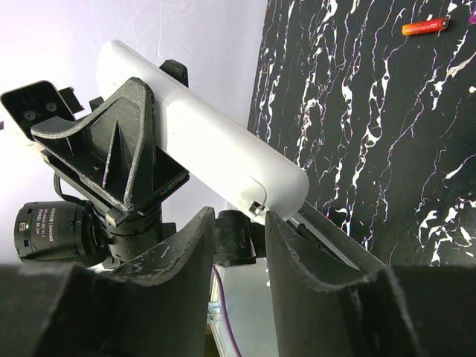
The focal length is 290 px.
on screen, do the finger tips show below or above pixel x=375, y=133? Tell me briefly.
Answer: In the shot, the finger tips are below pixel x=375, y=133.
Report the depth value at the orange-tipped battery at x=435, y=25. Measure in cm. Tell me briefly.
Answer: Looks like 26.9 cm.
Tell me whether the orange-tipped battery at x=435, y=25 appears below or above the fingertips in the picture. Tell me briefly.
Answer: In the picture, the orange-tipped battery at x=435, y=25 is above the fingertips.
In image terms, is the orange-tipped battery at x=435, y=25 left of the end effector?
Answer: No
